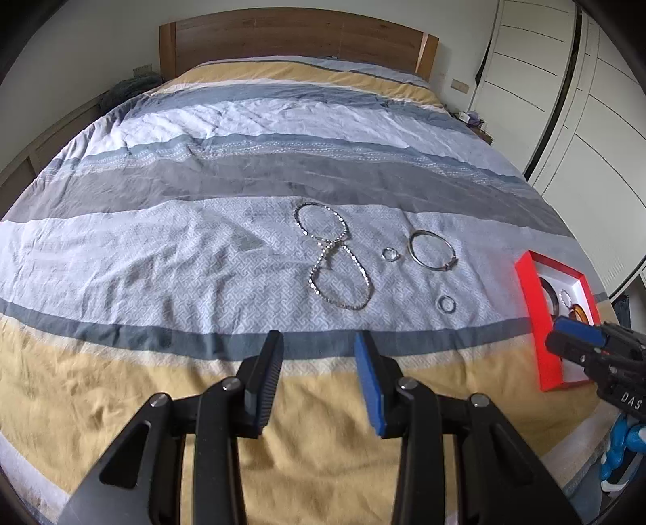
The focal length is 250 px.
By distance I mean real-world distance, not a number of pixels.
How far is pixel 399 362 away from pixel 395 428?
5.69 inches

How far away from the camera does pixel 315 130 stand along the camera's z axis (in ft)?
1.636

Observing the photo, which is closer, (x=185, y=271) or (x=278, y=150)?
(x=185, y=271)

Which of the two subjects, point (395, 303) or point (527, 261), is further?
point (527, 261)

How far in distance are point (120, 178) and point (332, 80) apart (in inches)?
41.87

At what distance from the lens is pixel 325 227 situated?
286 millimetres

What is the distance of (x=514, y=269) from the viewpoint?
0.953 ft

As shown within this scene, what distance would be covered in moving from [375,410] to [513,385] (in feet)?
0.773

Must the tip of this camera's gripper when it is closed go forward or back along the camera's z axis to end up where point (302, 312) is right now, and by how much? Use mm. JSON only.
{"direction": "forward", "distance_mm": 83}

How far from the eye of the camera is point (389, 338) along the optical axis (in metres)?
0.211

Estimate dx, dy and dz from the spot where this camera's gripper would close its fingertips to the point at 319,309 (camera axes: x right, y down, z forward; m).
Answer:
(0.000, -0.002, 0.087)

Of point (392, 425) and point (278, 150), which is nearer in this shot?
point (392, 425)

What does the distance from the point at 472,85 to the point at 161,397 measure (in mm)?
2332

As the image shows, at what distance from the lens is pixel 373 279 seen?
0.823 feet

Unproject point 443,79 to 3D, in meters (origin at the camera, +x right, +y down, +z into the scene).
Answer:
(0.938, -1.455, 1.272)

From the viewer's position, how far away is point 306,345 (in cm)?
19.7

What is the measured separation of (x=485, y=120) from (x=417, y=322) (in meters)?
2.009

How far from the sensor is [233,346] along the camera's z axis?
0.188 m

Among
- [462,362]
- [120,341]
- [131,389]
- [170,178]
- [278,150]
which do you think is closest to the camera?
[131,389]

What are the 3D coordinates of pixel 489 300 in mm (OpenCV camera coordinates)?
(207, 35, 250)

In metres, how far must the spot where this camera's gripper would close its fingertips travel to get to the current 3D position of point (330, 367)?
0.071

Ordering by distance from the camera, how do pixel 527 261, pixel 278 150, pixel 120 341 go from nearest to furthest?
pixel 120 341 < pixel 527 261 < pixel 278 150

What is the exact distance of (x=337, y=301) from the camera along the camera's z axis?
227 mm

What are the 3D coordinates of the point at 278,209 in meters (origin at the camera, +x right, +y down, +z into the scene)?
(-0.049, -0.075, 0.291)

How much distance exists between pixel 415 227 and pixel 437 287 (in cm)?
9.5

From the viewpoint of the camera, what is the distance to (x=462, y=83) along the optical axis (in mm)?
1278

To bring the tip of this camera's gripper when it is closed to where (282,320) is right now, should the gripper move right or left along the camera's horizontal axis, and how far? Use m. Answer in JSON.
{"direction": "left", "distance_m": 0.031}
